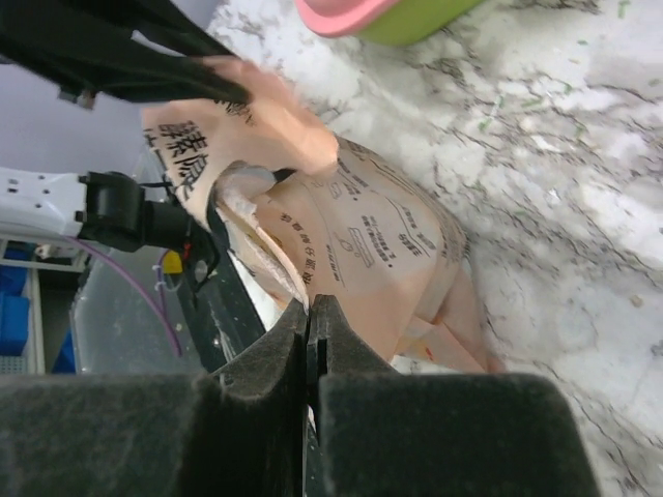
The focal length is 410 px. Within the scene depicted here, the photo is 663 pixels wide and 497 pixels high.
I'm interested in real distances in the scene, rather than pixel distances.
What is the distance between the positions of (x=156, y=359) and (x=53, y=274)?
2.416 metres

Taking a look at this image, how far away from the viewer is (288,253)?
16.4cm

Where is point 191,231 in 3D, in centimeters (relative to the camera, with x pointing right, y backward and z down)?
(-20.0, -57.2, -2.7)

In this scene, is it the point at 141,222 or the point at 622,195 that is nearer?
the point at 622,195

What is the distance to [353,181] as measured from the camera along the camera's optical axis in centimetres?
22.3

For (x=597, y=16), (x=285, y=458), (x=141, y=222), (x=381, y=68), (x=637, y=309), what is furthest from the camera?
(x=141, y=222)

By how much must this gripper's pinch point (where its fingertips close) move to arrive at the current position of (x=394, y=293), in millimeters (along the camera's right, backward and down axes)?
(36, -50, 3)

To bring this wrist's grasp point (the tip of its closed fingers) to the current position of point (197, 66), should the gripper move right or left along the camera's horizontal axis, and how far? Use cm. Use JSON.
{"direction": "left", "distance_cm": 6.5}

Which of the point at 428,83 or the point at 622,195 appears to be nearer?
the point at 622,195

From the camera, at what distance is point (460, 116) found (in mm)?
306

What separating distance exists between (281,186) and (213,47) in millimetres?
93

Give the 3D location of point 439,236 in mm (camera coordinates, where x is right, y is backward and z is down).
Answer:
(62, -237, -8)

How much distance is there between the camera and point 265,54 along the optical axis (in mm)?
513

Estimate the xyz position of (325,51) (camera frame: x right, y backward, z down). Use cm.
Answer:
(-0.8, -42.9, -21.1)

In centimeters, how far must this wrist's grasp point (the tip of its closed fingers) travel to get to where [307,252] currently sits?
3.0

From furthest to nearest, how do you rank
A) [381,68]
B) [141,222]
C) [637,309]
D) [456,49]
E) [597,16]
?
[141,222] → [381,68] → [456,49] → [597,16] → [637,309]

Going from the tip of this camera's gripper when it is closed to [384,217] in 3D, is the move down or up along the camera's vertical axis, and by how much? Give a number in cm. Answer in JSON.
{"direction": "up", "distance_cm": 3.6}

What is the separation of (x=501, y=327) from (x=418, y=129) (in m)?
0.168

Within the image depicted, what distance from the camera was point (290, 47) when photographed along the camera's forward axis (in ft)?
1.561

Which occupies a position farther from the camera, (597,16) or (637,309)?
(597,16)

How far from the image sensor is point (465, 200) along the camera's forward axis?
0.965ft

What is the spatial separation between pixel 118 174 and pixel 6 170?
0.110 meters

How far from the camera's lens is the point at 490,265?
275 mm

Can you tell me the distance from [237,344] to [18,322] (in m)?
2.315

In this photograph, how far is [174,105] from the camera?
0.749 feet

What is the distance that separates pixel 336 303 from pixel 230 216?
6.4cm

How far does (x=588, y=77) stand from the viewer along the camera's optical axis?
0.246m
